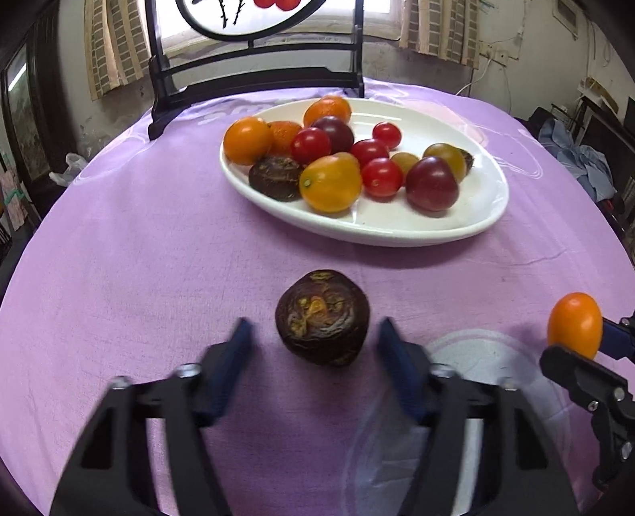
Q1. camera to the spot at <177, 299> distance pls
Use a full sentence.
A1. Relative to the camera, the spot at <177, 299> sits at a depth of 129 mm.

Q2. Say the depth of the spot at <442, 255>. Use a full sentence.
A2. From the lens, the spot at <442, 255> is about 151 mm away.

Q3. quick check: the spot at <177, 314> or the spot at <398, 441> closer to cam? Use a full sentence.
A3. Comparing the spot at <177, 314> with the spot at <398, 441>, the nearer to the camera is the spot at <398, 441>.

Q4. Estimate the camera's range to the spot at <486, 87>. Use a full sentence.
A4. The z-distance from the camera to the spot at <486, 87> is 730 mm.

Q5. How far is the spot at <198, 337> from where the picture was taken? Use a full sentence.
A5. The distance from the camera to the spot at <198, 337> comes out to 116 mm.

